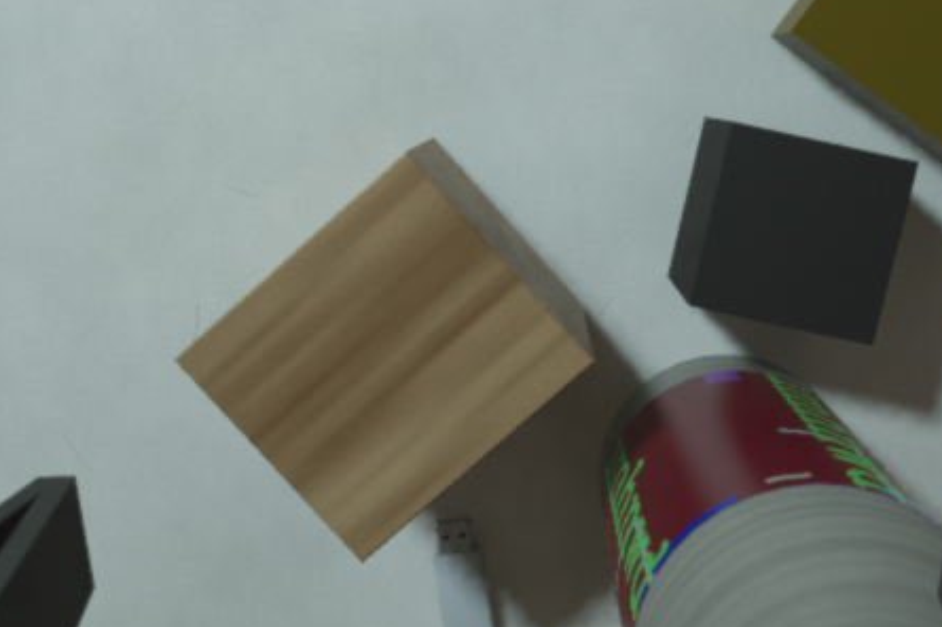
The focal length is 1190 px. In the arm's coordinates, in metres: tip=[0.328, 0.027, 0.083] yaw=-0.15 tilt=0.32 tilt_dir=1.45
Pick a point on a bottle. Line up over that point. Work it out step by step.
Bottle: at (780, 592)
Where the gripper would land: (521, 358)
Error right in the picture ≈ 0.033 m
Error up in the picture ≈ -0.018 m
Picture right, in the arm's axes = (cos(yaw), sin(yaw)) = (cos(-0.15), sin(-0.15)) = (0.989, -0.149)
Picture up, in the arm's axes = (-sin(yaw), cos(yaw)) = (0.149, 0.989)
Move = error right * picture right + error up * picture up = 0.033 * (0.989, -0.149) + (-0.018) * (0.149, 0.989) = (0.030, -0.023) m
Target = tip + move = (0.328, 0.027) + (0.030, -0.023) = (0.358, 0.004) m
Length of the move = sqrt(0.030^2 + (-0.023)^2) = 0.038 m
Lined up before moving (within 0.02 m)? 0.038 >= 0.02, so no
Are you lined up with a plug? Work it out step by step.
Plug: at (464, 589)
Where the gripper would land: (521, 358)
Error right in the picture ≈ -0.012 m
Error up in the picture ≈ -0.061 m
Picture right, in the arm's axes = (cos(yaw), sin(yaw)) = (cos(-0.15), sin(-0.15)) = (0.989, -0.149)
Picture up, in the arm's axes = (-sin(yaw), cos(yaw)) = (0.149, 0.989)
Move = error right * picture right + error up * picture up = -0.012 * (0.989, -0.149) + (-0.061) * (0.149, 0.989) = (-0.021, -0.059) m
Target = tip + move = (0.328, 0.027) + (-0.021, -0.059) = (0.307, -0.032) m
Length of the move = sqrt((-0.021)^2 + (-0.059)^2) = 0.063 m
Lined up (within 0.02 m)? 0.063 >= 0.02, so no
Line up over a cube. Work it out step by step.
Cube: at (790, 229)
Where the gripper would land: (521, 358)
Error right in the picture ≈ 0.049 m
Error up in the picture ≈ 0.019 m
Picture right, in the arm's axes = (cos(yaw), sin(yaw)) = (cos(-0.15), sin(-0.15)) = (0.989, -0.149)
Picture up, in the arm's axes = (-sin(yaw), cos(yaw)) = (0.149, 0.989)
Move = error right * picture right + error up * picture up = 0.049 * (0.989, -0.149) + 0.019 * (0.149, 0.989) = (0.051, 0.011) m
Target = tip + move = (0.328, 0.027) + (0.051, 0.011) = (0.379, 0.038) m
Length of the move = sqrt(0.051^2 + 0.011^2) = 0.052 m
Lined up before moving (within 0.02 m)? 0.052 >= 0.02, so no
